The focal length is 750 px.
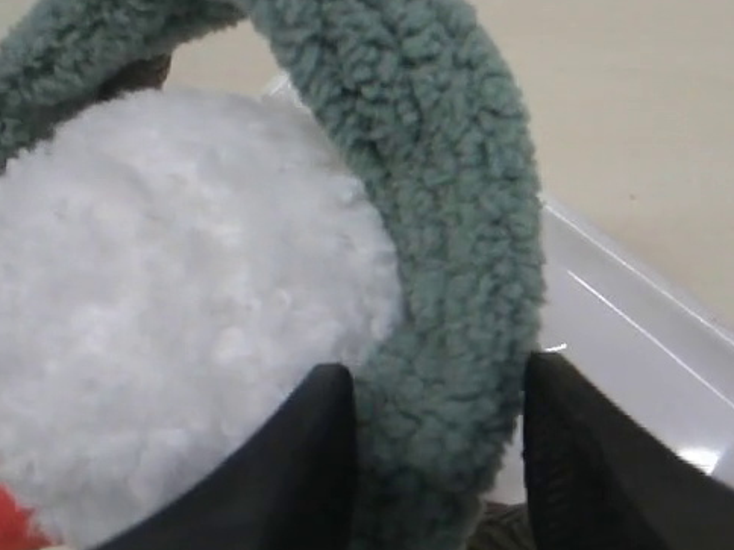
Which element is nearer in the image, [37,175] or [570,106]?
[37,175]

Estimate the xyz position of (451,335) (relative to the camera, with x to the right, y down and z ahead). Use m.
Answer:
(0.013, 0.009, 0.112)

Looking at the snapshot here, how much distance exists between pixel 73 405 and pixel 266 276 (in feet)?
0.113

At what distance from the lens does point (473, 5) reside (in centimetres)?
34.6

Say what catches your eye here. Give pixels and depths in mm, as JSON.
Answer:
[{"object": "scarf", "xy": [410, 88], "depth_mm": 113}]

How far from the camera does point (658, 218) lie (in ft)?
0.979

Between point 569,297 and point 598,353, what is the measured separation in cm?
2.5

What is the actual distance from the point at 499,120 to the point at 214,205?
4.8cm

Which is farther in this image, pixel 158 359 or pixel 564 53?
pixel 564 53

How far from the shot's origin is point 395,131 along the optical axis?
0.116 metres

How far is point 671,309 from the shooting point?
0.286 metres

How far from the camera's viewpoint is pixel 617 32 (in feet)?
1.075

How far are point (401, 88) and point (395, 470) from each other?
0.058 metres

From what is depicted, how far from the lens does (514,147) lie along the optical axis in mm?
111

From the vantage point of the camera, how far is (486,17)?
1.125 ft

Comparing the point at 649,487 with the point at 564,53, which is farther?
the point at 564,53

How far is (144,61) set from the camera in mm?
156

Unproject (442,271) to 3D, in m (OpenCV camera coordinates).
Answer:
(0.012, 0.000, 0.114)
